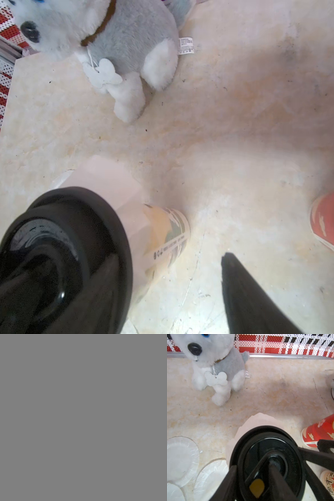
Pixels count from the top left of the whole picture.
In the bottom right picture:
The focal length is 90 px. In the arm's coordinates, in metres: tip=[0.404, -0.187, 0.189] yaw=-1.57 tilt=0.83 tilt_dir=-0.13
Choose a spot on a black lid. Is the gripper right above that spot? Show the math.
Black lid: pixel (266, 447)
Going straight down, the gripper lands at: (252, 469)
Offset right in the image: about 0.014 m
Offset up in the image: about 0.020 m
Image right, in the arm's axes = (cos(yaw), sin(yaw)) = (cos(-1.57), sin(-1.57)) = (0.001, -1.000)
Image up, in the arm's axes = (-sin(yaw), cos(yaw)) = (1.000, 0.001)
Move = offset right * image right + offset up * image up = 0.014 * (0.001, -1.000) + 0.020 * (1.000, 0.001) = (0.020, -0.014) m
Goal = tip + move = (0.404, -0.187) + (0.020, -0.014) = (0.424, -0.201) m
Length of the move = sqrt(0.020^2 + (-0.014)^2) = 0.024 m
Lined up (within 0.02 m)? 0.024 >= 0.02, so no
